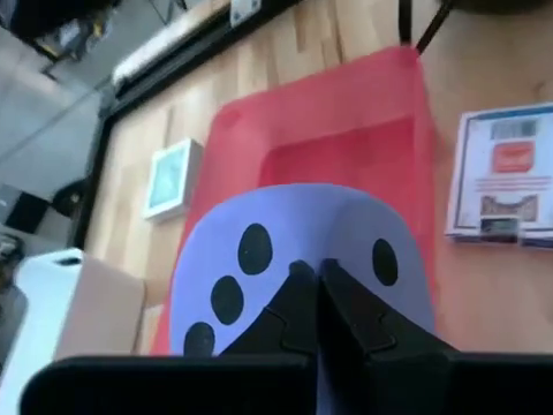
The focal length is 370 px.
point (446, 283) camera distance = 23.6 cm
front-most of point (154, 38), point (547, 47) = Point (547, 47)
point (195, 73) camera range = 54.2 cm
